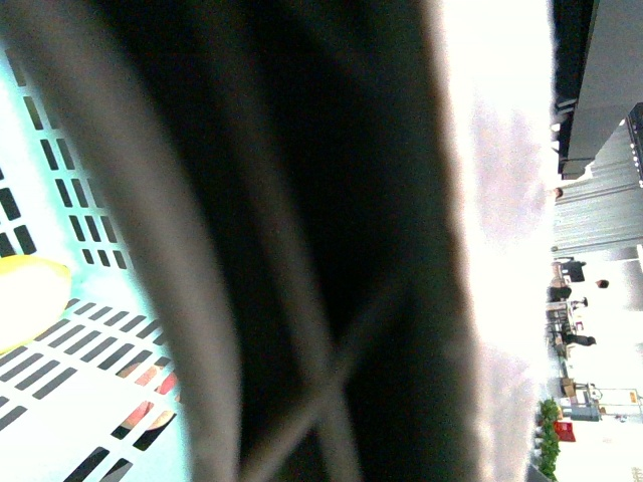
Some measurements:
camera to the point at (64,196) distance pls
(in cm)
Around 27.8 centimeters

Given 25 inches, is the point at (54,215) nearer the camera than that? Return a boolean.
True

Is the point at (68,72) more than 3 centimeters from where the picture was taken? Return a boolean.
True

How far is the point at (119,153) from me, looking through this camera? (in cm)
Around 7.9 centimeters

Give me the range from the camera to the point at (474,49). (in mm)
Around 78 millimeters

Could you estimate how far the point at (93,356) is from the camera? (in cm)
Around 25.6 centimeters

